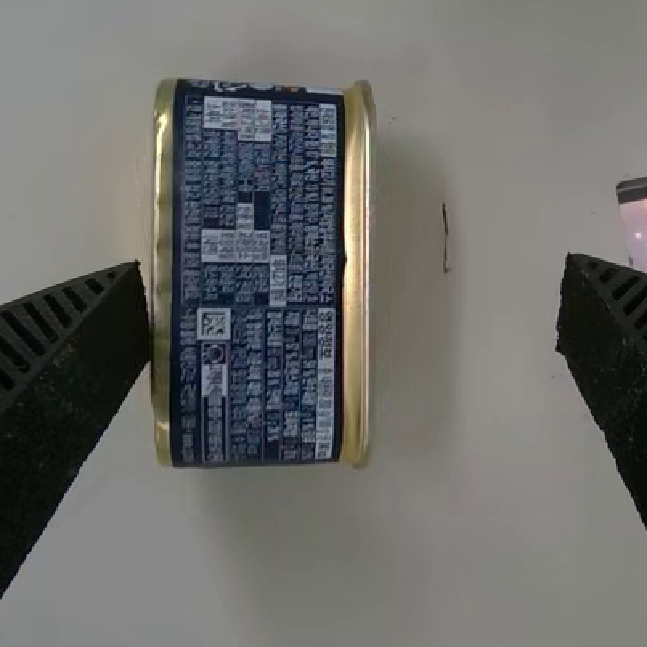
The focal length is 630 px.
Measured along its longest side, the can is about 3 inches.
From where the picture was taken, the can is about 6 inches away.
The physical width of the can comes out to 2 inches.
